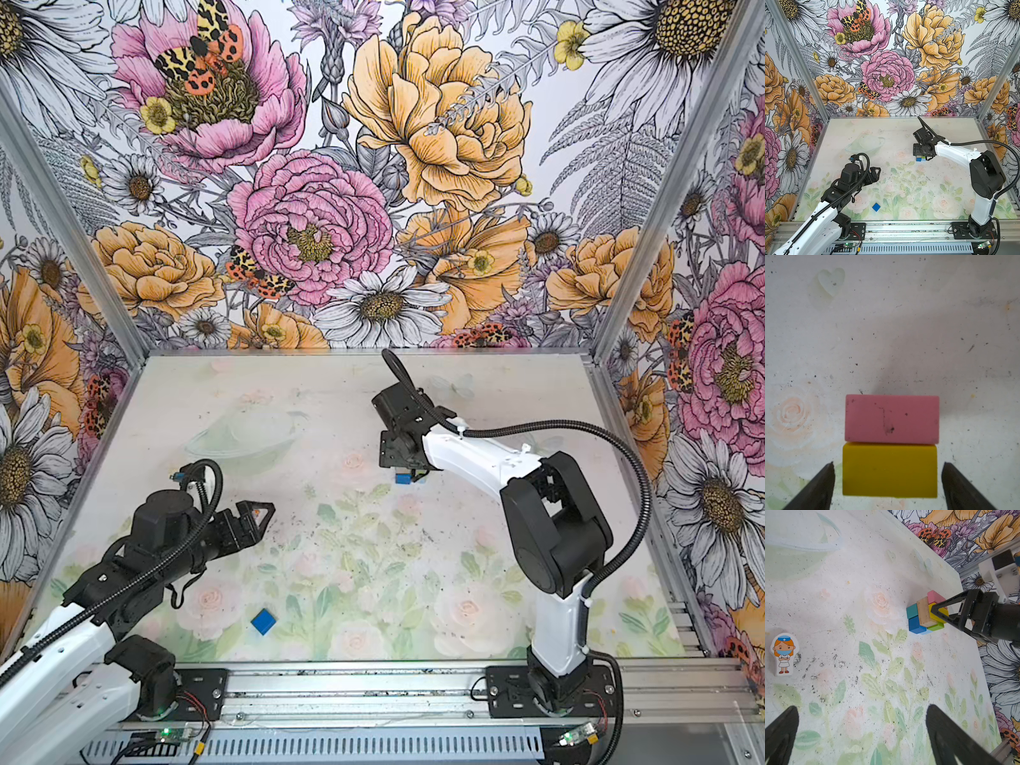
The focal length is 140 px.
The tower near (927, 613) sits 352 millimetres from the camera.
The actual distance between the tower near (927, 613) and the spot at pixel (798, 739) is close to 319 millimetres.
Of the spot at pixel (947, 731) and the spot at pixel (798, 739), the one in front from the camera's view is the spot at pixel (947, 731).
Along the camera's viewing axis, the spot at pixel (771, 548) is 178 millimetres out.
